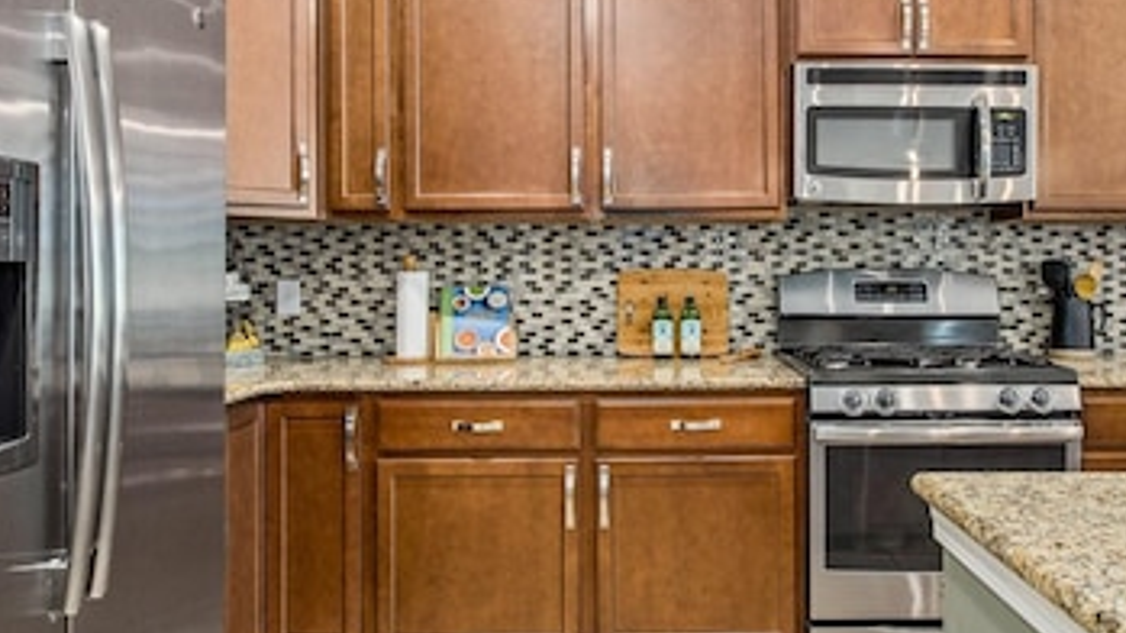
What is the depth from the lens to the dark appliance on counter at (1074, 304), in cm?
382.2
